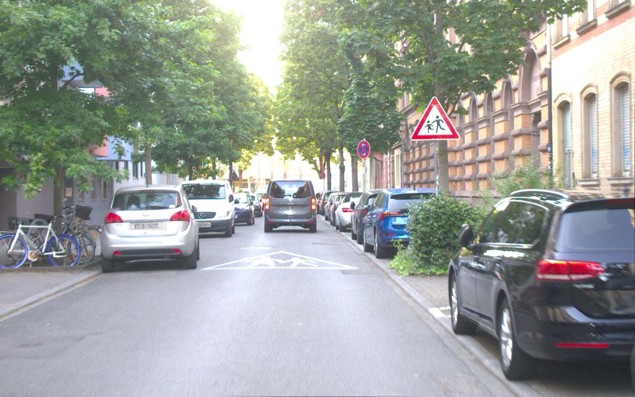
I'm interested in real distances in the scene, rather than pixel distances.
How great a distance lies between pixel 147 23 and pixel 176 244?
401 cm

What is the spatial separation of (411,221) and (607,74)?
5310 millimetres

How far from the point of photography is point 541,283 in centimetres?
806

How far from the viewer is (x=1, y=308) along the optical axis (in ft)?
49.5

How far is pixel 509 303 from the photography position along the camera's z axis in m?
9.08

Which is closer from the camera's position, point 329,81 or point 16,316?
point 16,316

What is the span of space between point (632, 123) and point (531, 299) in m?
16.0

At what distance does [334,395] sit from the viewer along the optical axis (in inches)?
335

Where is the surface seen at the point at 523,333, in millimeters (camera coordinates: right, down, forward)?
(1457, 963, 7923)

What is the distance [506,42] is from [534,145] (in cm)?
1339

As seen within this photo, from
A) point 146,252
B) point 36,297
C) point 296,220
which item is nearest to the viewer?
point 36,297

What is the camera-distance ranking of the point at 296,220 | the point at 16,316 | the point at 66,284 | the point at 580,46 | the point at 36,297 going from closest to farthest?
1. the point at 16,316
2. the point at 36,297
3. the point at 66,284
4. the point at 580,46
5. the point at 296,220

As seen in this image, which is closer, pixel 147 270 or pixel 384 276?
pixel 384 276

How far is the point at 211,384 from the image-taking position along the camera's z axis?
8.85 m

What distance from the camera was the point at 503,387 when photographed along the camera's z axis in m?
8.92

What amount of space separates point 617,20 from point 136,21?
972 centimetres

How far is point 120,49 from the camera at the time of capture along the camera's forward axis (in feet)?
72.8

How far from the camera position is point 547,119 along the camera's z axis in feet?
103

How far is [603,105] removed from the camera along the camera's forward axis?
82.4ft

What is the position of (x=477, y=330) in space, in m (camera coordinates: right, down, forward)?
(1.61, 1.35, 11.25)

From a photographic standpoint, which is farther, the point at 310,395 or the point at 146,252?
the point at 146,252

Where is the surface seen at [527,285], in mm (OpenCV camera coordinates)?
(1476, 631, 7890)

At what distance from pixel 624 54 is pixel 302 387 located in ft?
52.4
